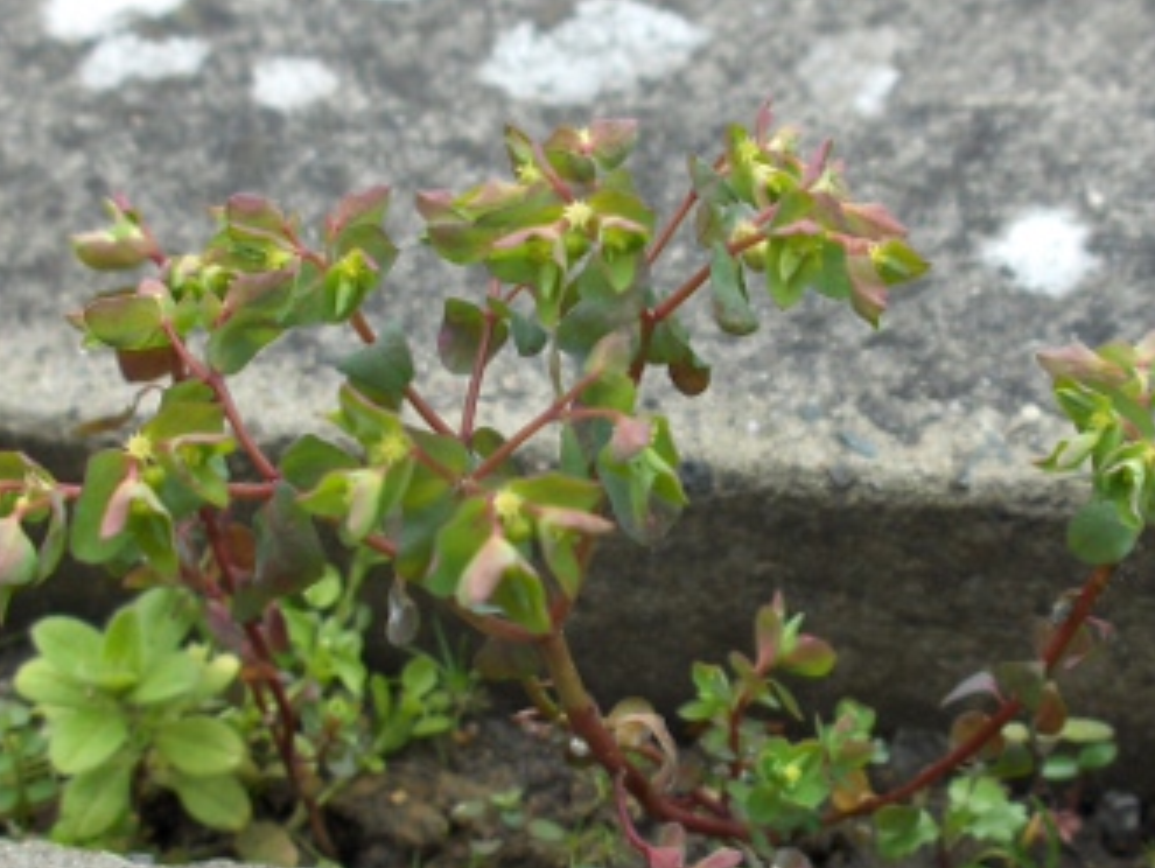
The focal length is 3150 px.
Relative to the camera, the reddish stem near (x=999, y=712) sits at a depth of 37.6 centimeters.
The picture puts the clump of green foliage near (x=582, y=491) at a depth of 32.4 centimeters.
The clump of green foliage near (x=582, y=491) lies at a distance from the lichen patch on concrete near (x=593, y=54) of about 15.2 centimeters.
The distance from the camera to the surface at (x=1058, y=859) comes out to 40.4 centimeters.
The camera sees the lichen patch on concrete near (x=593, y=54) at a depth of 46.0 centimeters.
